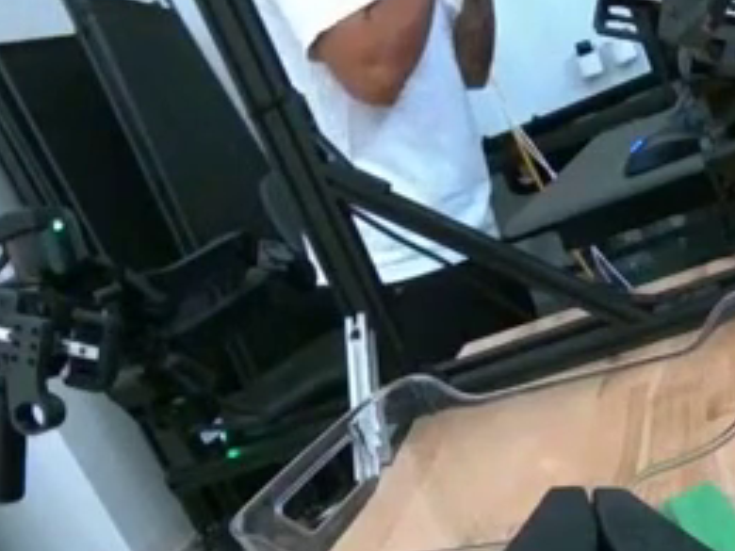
Question: ok so the point at column 722, row 148 and the point at column 29, row 89, which one is further away from the camera in this shot
A. the point at column 722, row 148 B. the point at column 29, row 89
Answer: B. the point at column 29, row 89

Question: Need depth of the point at column 182, row 142 from the camera.
A. 4.45 metres B. 3.06 metres
Answer: B. 3.06 metres

Question: Now determine: the point at column 479, row 402 or the point at column 677, row 388, which is farther from the camera?
A. the point at column 479, row 402 B. the point at column 677, row 388
Answer: A. the point at column 479, row 402

